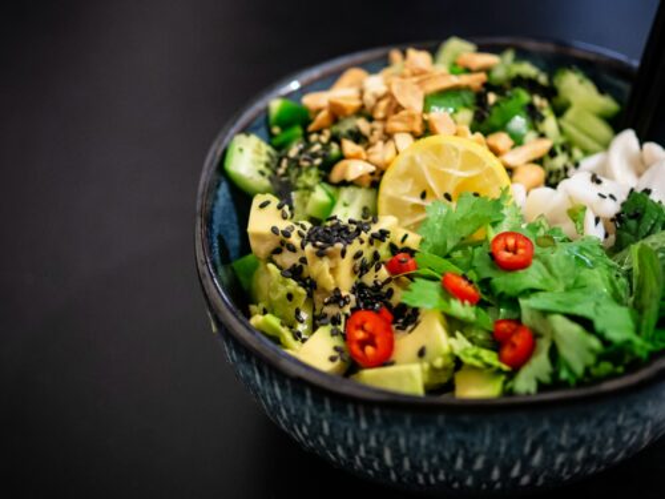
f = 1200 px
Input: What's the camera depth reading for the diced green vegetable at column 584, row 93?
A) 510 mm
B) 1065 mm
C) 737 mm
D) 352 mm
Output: A
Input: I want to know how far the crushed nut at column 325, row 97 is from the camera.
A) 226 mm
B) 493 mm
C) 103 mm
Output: B
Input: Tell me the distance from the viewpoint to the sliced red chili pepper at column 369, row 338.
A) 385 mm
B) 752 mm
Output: A
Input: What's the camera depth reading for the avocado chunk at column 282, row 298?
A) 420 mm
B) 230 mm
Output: A
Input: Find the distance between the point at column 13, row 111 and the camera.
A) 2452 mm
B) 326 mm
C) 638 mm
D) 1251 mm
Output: C
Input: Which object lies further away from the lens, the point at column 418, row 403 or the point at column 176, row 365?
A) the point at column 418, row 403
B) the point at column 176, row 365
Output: B
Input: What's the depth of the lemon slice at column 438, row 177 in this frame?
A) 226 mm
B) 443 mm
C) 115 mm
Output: B
